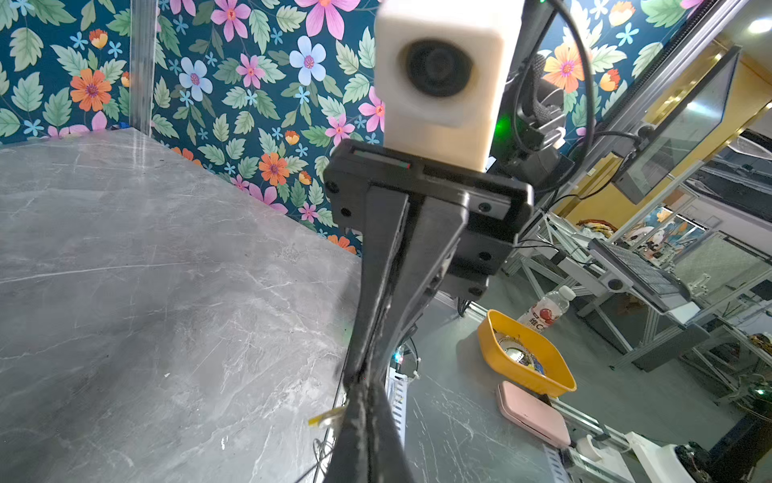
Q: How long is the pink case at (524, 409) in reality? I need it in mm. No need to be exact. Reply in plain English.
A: The real-world length of the pink case at (524, 409) comes to approximately 175 mm.
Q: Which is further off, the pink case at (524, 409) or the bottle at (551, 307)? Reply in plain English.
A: Between the pink case at (524, 409) and the bottle at (551, 307), the object deeper in the scene is the bottle.
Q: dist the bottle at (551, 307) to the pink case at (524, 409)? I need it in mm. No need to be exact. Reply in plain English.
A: In the real scene, the bottle at (551, 307) and the pink case at (524, 409) are separated by 329 mm, point to point.
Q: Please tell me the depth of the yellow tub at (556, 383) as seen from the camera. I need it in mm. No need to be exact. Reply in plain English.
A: The estimated depth of the yellow tub at (556, 383) from the camera is 632 mm.
